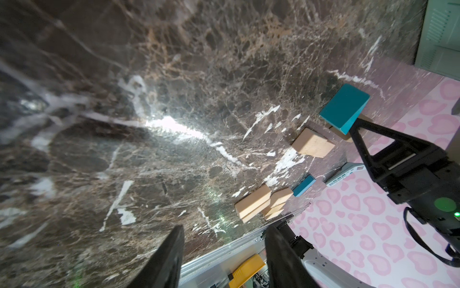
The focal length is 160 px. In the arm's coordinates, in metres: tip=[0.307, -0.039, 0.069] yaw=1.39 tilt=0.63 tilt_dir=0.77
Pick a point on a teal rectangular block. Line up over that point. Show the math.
Teal rectangular block: at (341, 112)
Going straight down, the gripper lands at: (187, 163)
Offset right in the image ≈ 0.175 m
Offset up in the image ≈ -0.006 m, after correcting for the viewing angle (in raw pixels, the point is above the landing spot)
Image right, in the arm's axes = (cos(yaw), sin(yaw)) = (cos(1.39), sin(1.39)) = (0.180, 0.984)
Image up, in the arm's axes = (-sin(yaw), cos(yaw)) = (-0.984, 0.180)
Move = offset right * image right + offset up * image up = 0.175 * (0.180, 0.984) + (-0.006) * (-0.984, 0.180) = (0.037, 0.171) m
New position = tip + move = (0.307, -0.039) + (0.037, 0.171) = (0.344, 0.132) m
Distance to move = sqrt(0.037^2 + 0.171^2) = 0.175 m
Already lined up (within 0.02 m)? 0.175 >= 0.02, so no
